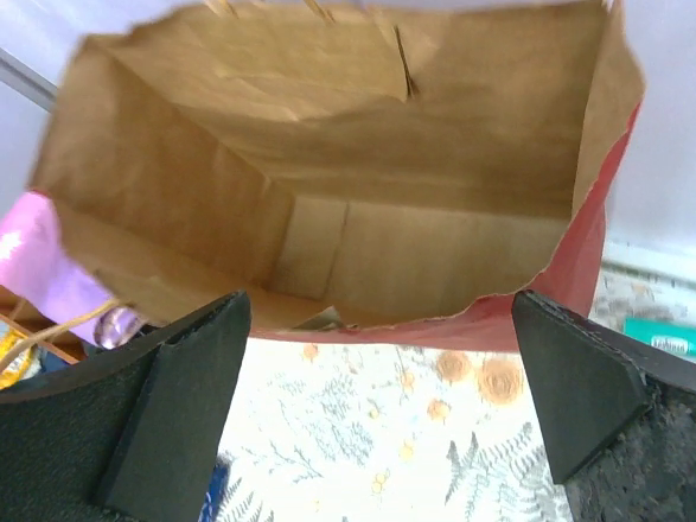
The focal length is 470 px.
### i need the depth for the brown paper near (x=209, y=166)
Report lengths in m.
approx. 0.386 m

